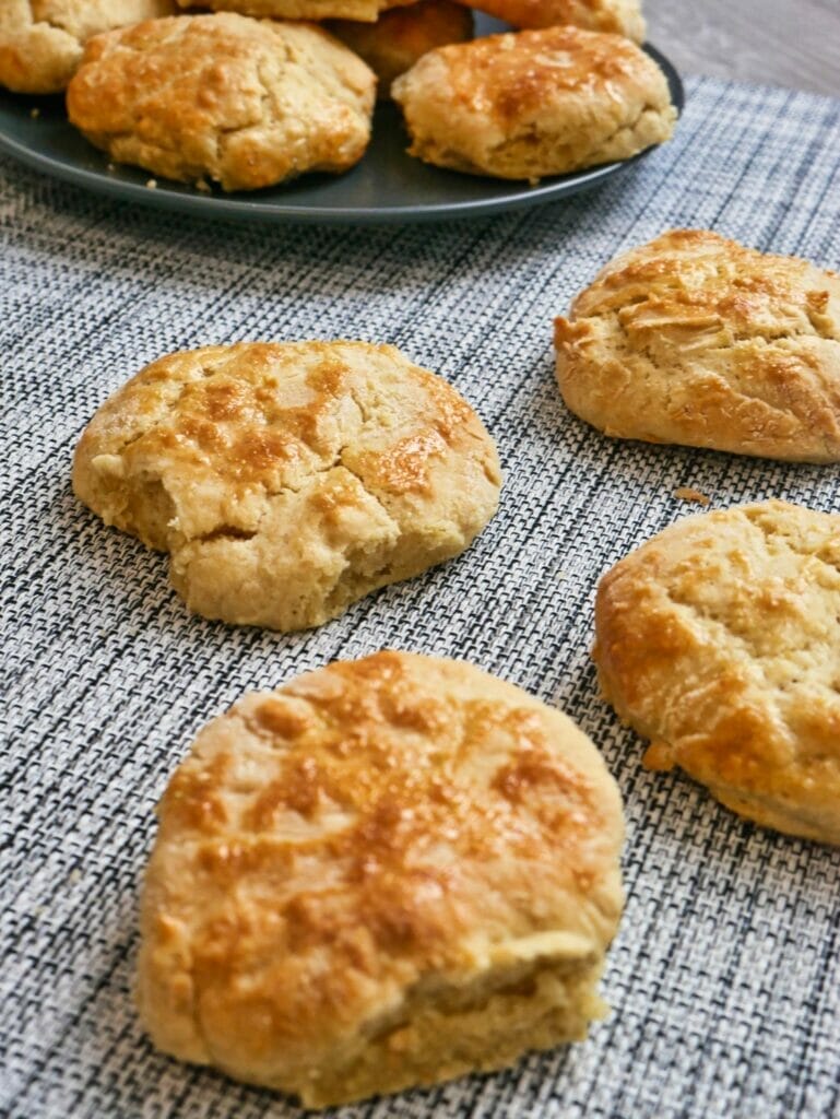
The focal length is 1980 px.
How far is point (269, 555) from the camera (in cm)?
37.5
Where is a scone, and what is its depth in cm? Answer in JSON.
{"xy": [379, 883], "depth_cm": 30.2}
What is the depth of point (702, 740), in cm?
34.4
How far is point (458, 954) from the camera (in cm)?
29.6
